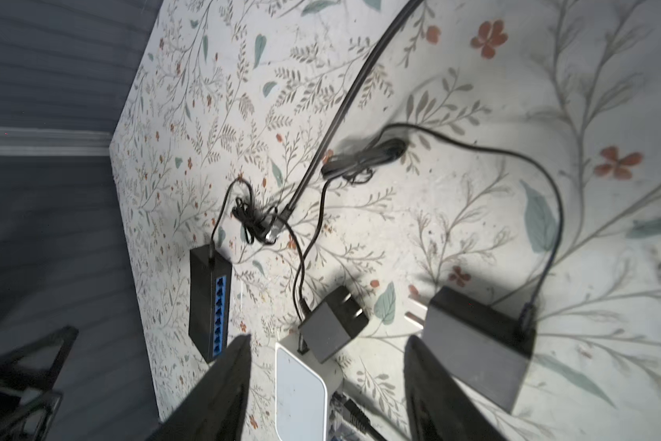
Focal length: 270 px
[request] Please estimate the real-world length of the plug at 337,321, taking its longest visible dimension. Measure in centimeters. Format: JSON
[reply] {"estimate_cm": 5.6}
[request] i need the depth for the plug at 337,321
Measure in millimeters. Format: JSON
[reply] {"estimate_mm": 199}
